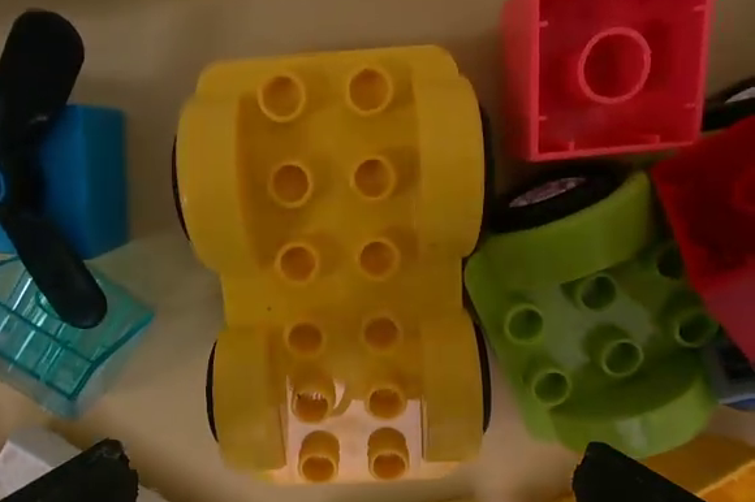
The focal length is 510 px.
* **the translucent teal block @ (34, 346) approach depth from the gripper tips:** 2.0 centimetres
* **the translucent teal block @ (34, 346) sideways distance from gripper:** left: 6.7 centimetres
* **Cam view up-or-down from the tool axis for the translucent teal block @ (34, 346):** up
